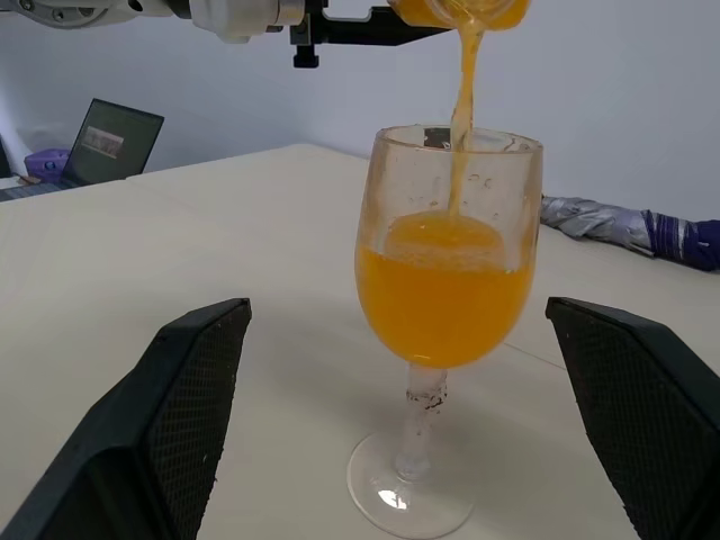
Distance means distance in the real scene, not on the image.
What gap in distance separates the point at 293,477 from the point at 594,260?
1.332ft

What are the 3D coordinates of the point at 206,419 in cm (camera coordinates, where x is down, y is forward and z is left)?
(2.5, 7.4, 2.5)

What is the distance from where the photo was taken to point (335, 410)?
26.7cm

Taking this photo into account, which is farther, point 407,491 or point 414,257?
point 407,491

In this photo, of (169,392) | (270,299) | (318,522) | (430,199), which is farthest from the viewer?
(270,299)

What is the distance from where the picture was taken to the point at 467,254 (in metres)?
0.15

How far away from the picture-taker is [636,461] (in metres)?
0.07

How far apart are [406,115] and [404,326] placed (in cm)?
62.2

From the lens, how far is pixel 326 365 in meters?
0.30

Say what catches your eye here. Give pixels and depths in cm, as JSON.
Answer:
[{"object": "open laptop", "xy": [110, 141], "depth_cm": 91.6}]

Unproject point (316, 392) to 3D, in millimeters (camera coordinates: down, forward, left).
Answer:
(76, 280, 23)

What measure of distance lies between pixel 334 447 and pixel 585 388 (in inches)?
7.17

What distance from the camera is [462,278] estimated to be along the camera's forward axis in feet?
0.50

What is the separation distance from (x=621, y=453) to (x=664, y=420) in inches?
0.51

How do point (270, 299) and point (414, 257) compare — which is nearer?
point (414, 257)

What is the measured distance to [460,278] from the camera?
15.1 cm

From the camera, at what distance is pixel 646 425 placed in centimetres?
6.9

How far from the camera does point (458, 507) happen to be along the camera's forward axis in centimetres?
21.5
